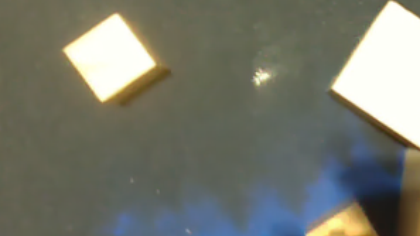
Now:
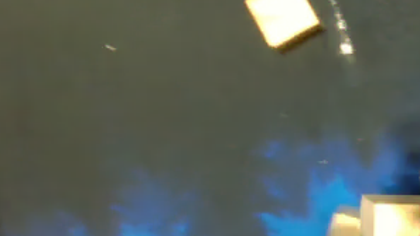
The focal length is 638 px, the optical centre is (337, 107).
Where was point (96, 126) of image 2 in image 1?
out of view
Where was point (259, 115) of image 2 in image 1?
[100, 185]
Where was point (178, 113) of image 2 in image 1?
out of view
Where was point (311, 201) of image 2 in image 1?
out of view
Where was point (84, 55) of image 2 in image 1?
out of view
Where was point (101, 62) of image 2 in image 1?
out of view
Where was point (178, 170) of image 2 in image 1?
out of view
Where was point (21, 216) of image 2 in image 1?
out of view
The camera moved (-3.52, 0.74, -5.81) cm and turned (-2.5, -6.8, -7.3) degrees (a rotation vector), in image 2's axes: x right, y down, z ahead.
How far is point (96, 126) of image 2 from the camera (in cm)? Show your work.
Match in image 1: out of view, so can't triangulate
Depth ≈ 39.9 cm
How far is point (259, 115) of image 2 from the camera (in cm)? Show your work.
Match in image 1: (100, 185)
Lens distortion: small
Without the rotation = (100, 185) rotated by (2.5, 6.8, 7.3) degrees = (178, 130)
Disparity in x = 178 − 259 = -81 px
Pixels from centre = 178 − 337 = -159 px
Depth = (focal length × move right − pixels from centre × move ahead) / disparity = (638 × (-3.52) − (-159) × (-5.81)) / (-81) = (-2245.76 − 923.79) / (-81) = -3169.55 / (-81) = 39.1 cm
